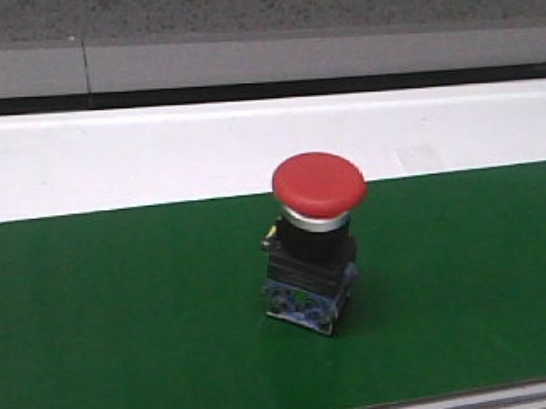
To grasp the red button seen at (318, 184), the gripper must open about 3.7 centimeters.
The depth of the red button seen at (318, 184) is 31.9 centimeters.
